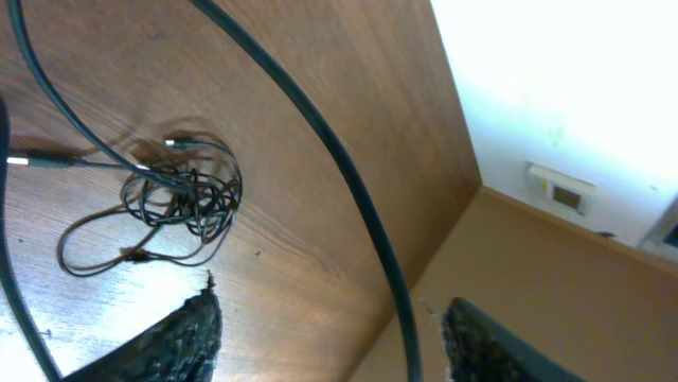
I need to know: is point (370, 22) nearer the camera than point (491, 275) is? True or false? true
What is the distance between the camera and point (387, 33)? Its depth is about 47.3 centimetres.
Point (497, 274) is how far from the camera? Around 88.0 centimetres.
